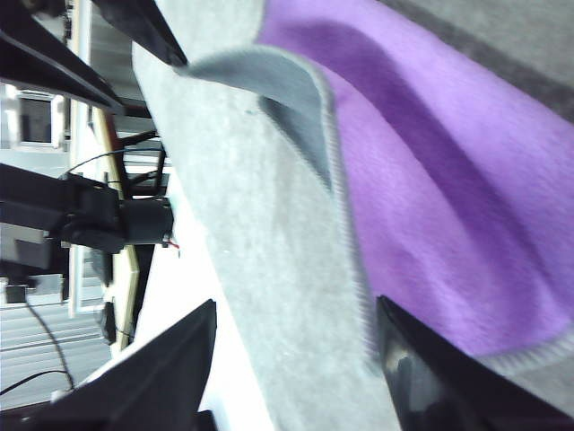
How far is the point at (252, 322) from me, looking through this camera? Report lengths in centimeters. Answer: Approximately 34.8 centimetres.
how much farther is the point at (242, 310) compared to the point at (431, 274)
Report lengths in centimeters. Answer: About 20.8 centimetres.
The point at (152, 224) — depth? Report lengths in centimeters. Answer: It's 55.2 centimetres away.
Find the depth of the point at (212, 285). Report lengths in centimeters. Answer: 43.1 centimetres.
